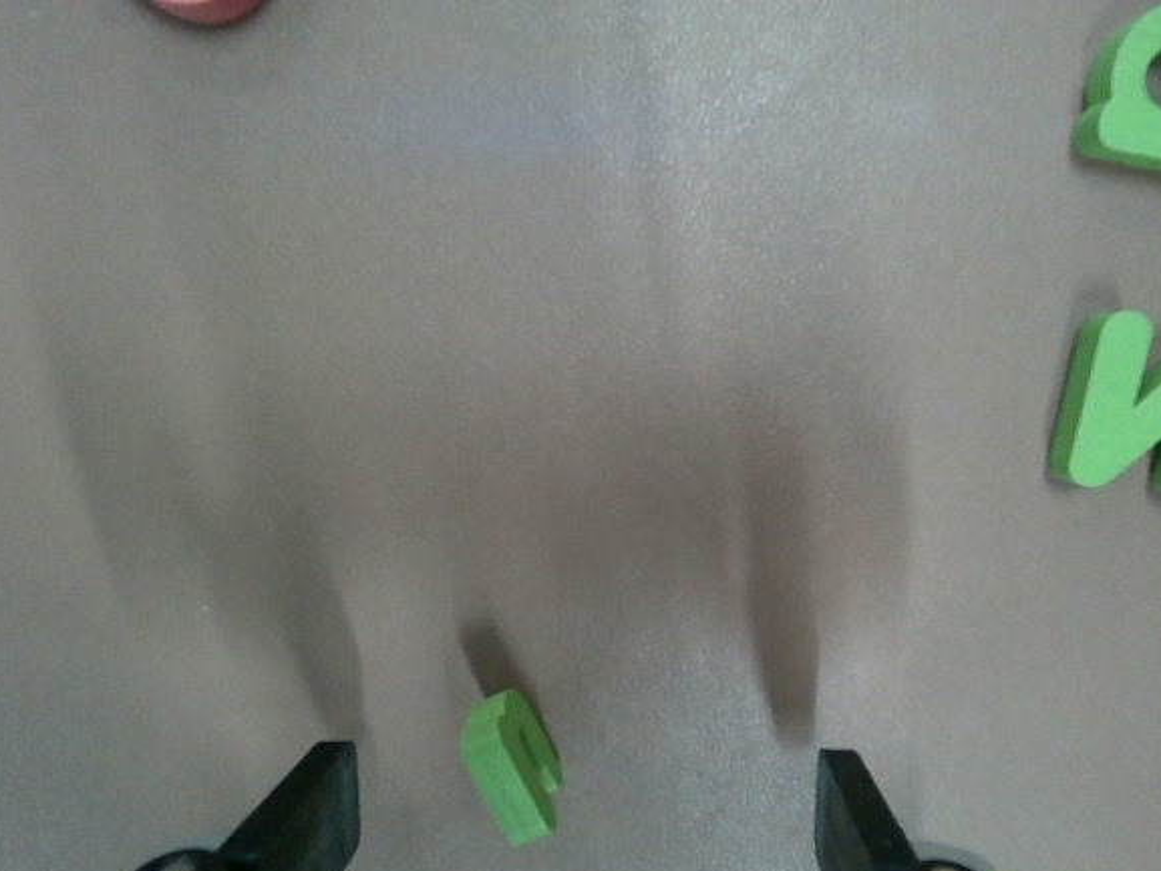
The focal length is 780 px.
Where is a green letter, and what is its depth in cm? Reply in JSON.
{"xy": [508, 753], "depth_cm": 13.8}
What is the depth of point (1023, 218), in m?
0.140
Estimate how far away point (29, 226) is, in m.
0.137
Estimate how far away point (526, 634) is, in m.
0.155
